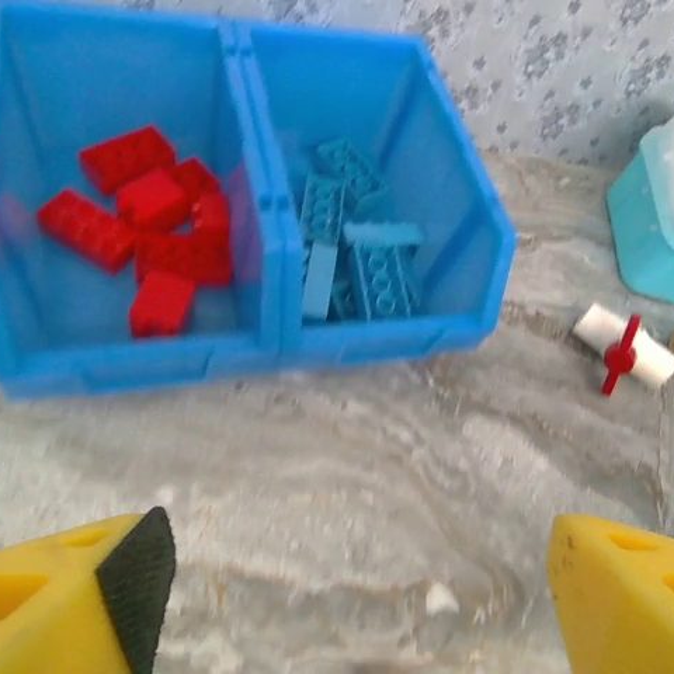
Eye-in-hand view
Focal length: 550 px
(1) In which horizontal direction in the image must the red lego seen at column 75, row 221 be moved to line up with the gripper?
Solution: right
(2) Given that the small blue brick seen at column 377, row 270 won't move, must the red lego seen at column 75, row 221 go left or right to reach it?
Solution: right
